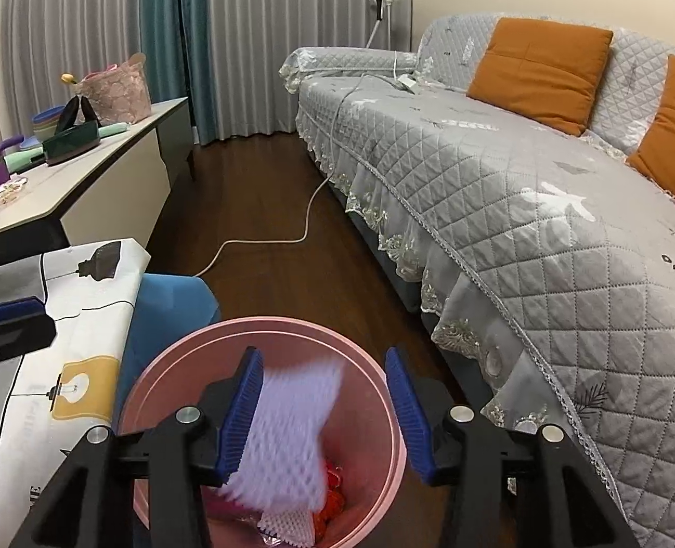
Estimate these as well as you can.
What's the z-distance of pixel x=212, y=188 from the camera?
50.1 inches

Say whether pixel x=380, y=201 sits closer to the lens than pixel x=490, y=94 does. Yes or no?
yes

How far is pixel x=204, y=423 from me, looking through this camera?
2.9 inches

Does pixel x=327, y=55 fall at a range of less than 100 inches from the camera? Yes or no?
yes

